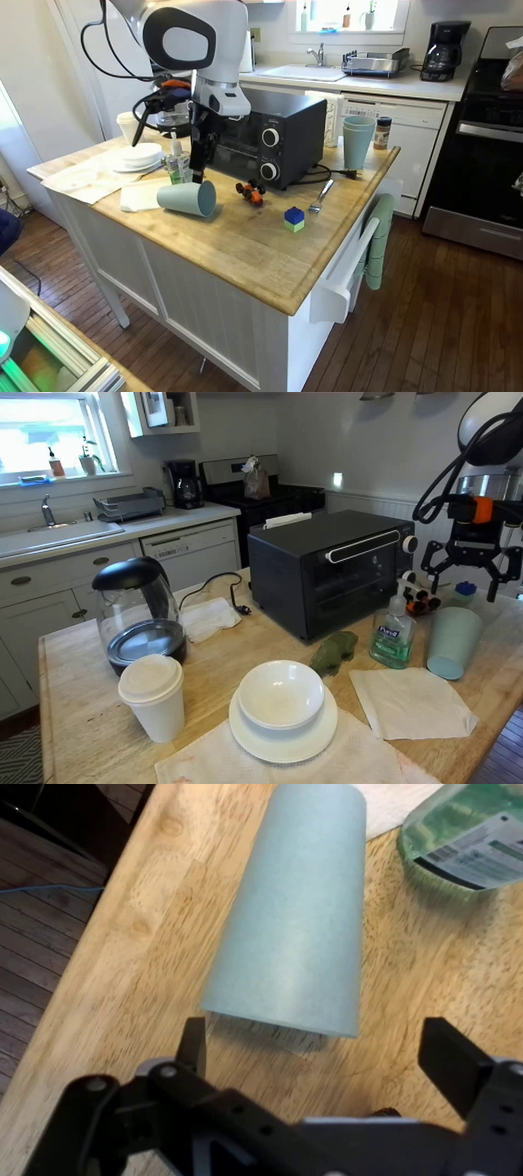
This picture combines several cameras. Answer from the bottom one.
The distance from the camera to the cup at x=293, y=921 is 19.3 cm.
The camera is separated from the spot at pixel x=502, y=833 by 18.6 cm.
The depth of the spot at pixel x=493, y=1062 is 12.7 cm.
Relative to the camera, the spot at pixel x=414, y=823 sits at a depth of 24.0 cm.
Of the spot at pixel x=493, y=930 and the spot at pixel x=3, y=1033, the lower depth value goes to the spot at pixel x=493, y=930.
